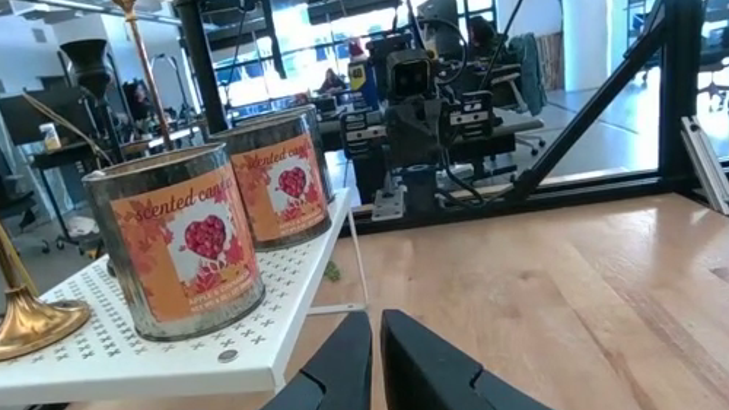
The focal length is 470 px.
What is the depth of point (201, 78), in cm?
112.4
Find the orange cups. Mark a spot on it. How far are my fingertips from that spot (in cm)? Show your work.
Where the fingertips would meet: pixel (370, 326), depth ≈ 11.0 cm
Orange cups: pixel (184, 240), depth ≈ 22.5 cm
Ahead = object depth - fingertip depth = 22.5 - 11.0 = 11.5 cm
Right of the fingertips ≈ -7.8 cm
Down from the fingertips ≈ -2.1 cm
Distance = sqrt(ahead^2 + right^2 + down^2) = sqrt(11.5^2 + (-7.8)^2 + (-2.1)^2) = 14.1 cm
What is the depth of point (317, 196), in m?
0.355
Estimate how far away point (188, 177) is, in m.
0.220
